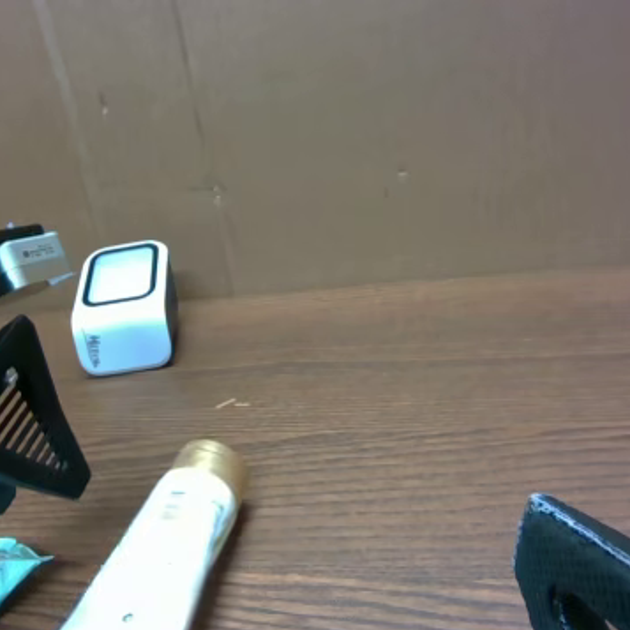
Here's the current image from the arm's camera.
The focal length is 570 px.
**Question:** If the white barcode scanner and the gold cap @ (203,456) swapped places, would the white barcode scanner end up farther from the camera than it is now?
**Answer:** no

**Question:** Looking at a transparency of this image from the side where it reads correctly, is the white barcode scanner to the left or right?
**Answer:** left

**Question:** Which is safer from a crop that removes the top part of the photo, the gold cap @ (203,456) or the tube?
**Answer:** the tube

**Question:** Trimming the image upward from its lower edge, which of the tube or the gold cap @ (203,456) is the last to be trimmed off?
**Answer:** the gold cap

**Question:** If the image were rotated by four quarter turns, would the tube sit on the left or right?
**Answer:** left

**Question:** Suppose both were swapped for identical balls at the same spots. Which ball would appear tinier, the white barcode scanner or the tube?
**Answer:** the white barcode scanner

